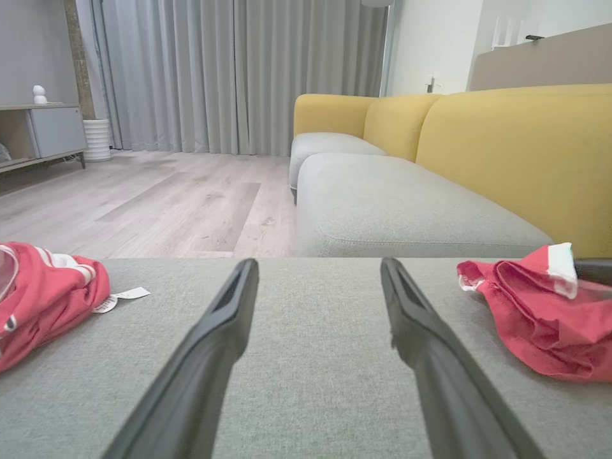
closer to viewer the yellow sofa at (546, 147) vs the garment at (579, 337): The garment.
